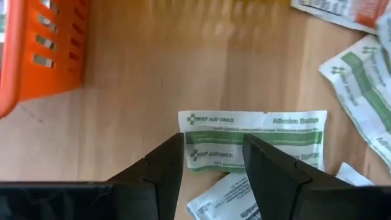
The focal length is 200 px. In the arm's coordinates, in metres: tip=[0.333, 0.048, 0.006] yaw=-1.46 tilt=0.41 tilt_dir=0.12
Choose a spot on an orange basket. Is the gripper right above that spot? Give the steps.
Orange basket: pixel (36, 52)
Where the gripper would land: (214, 145)
Gap right in the image ≈ -0.064 m
Gap up in the image ≈ 0.037 m
Image right, in the arm's axes = (cos(yaw), sin(yaw)) = (cos(-1.46), sin(-1.46)) = (0.111, -0.994)
Image up, in the arm's axes = (-sin(yaw), cos(yaw)) = (0.994, 0.111)
Move = gap right × image right + gap up × image up = -0.064 × (0.111, -0.994) + 0.037 × (0.994, 0.111) = (0.030, 0.068) m
Goal = tip + move = (0.333, 0.048) + (0.030, 0.068) = (0.363, 0.116) m
Length of the move = √(0.030² + 0.068²) = 0.074 m
Lined up (within 0.02 m)? 0.074 ≥ 0.02, so no
